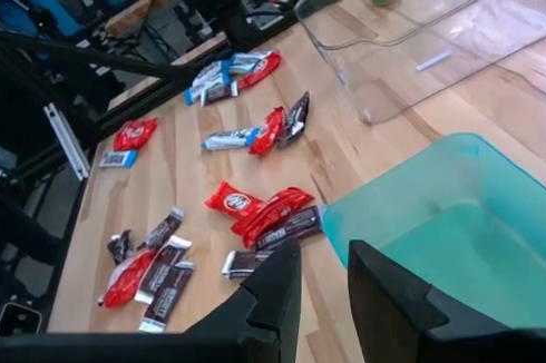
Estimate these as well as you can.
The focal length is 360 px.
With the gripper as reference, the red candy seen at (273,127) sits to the left.
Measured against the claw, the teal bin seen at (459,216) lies right.
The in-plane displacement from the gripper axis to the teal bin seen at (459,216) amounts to 11.9cm to the right and 6.0cm down.
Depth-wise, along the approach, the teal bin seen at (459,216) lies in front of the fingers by 17.0cm.
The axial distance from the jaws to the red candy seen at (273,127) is 36.4cm.
